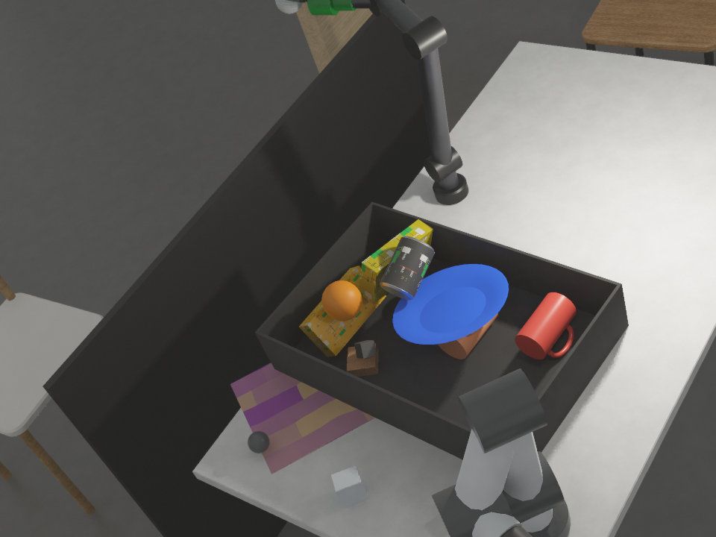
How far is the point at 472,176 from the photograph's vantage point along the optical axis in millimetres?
2463

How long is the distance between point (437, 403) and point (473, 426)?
53.4 cm

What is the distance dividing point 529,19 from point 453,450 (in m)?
2.84

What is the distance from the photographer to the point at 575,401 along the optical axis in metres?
1.96

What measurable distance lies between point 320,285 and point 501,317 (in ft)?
1.27

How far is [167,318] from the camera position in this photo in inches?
96.33

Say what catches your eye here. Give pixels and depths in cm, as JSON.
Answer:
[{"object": "ball", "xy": [258, 441], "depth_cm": 205.5}, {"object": "mug", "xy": [547, 327], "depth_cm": 198.1}]

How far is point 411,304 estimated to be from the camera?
2.14m

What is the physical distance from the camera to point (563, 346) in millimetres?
2049

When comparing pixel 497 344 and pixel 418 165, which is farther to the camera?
pixel 418 165

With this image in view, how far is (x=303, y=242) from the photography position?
279.8 centimetres

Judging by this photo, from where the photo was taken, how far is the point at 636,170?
91.54 inches

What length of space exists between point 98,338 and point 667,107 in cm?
137.1

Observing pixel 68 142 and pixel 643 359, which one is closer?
pixel 643 359

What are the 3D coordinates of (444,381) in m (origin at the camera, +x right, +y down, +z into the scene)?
(0.167, 0.219, 2.073)

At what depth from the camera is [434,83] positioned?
2.14m

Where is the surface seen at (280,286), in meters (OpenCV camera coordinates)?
(-0.201, 0.047, 2.759)

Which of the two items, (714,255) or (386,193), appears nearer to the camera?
(714,255)
